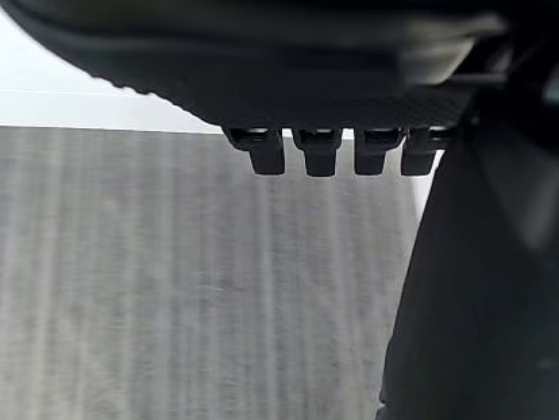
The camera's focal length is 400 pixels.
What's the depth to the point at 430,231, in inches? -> 2.4 in from the camera.
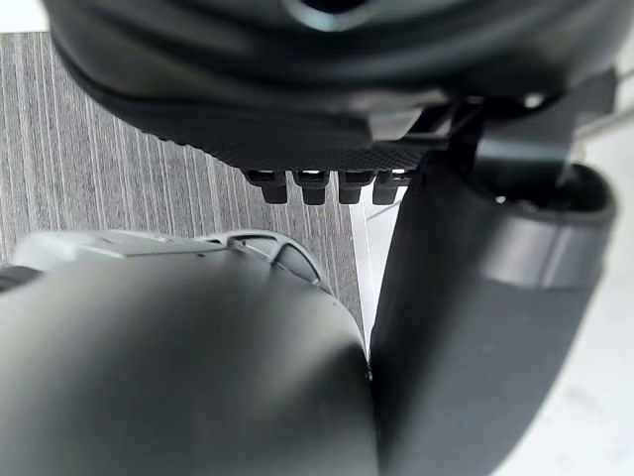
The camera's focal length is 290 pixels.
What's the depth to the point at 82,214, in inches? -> 21.3 in from the camera.
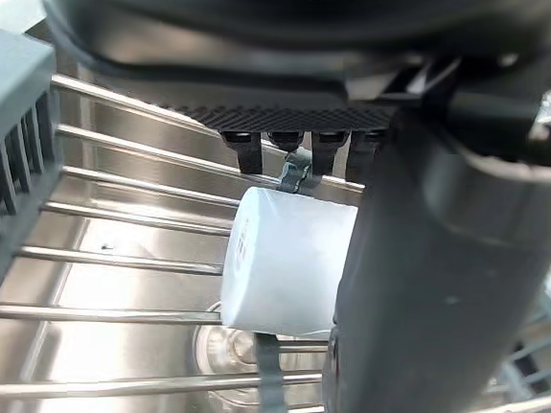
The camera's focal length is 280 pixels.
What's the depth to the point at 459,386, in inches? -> 2.3 in from the camera.
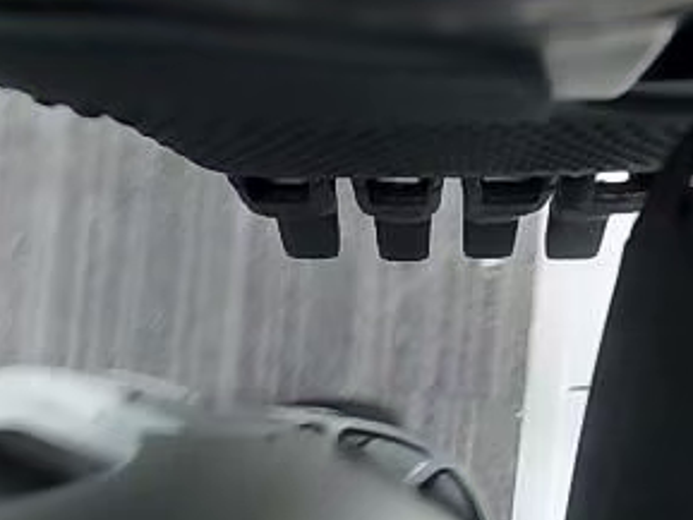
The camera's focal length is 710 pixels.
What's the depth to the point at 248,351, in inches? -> 24.6 in from the camera.
